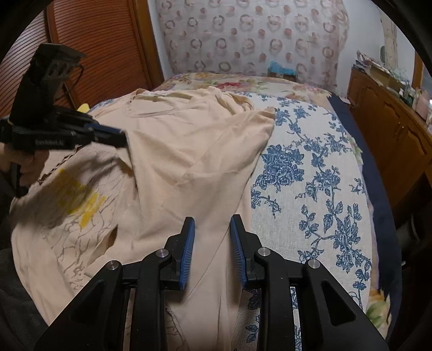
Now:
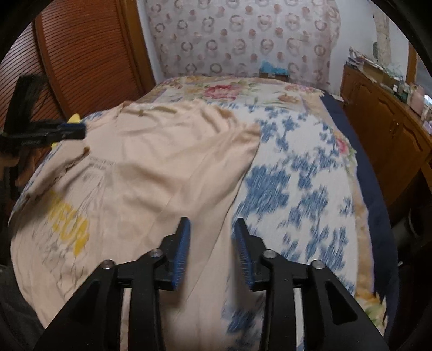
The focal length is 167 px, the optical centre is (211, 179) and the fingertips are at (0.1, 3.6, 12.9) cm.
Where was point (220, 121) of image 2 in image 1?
[236, 106]
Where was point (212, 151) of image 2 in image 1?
[230, 129]
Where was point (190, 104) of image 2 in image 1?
[205, 91]
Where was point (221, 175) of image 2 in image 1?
[240, 149]
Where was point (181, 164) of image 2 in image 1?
[199, 139]
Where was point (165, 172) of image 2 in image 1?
[183, 146]
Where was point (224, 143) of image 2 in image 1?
[241, 123]
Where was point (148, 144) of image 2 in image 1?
[164, 124]
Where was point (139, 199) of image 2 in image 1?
[155, 170]
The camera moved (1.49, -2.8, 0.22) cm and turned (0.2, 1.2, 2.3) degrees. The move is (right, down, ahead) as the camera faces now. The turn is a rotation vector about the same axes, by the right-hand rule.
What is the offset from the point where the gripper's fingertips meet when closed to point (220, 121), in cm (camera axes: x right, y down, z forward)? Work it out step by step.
In image 1: (236, 106)
Lens distortion: too large to triangulate
Depth by eye ≈ 23.7 cm
Right of the camera ≈ 1.4 cm
Down from the camera ≈ -8.5 cm
From the fingertips = (right, down, depth) - fingertips = (1.4, -8.5, 23.7) - (0.1, 3.6, 12.9) = (1.3, -12.1, 10.8) cm
Would the fingertips close on that exact spot? no
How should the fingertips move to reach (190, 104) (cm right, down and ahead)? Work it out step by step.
In image 1: (205, 91)
Lens distortion: too large to triangulate
Depth by eye ≈ 28.8 cm
Right of the camera ≈ -3.9 cm
Down from the camera ≈ -13.9 cm
From the fingertips = (right, down, depth) - fingertips = (-3.9, -13.9, 28.8) - (0.1, 3.6, 12.9) = (-4.0, -17.5, 15.9) cm
Would the fingertips close on that exact spot? no
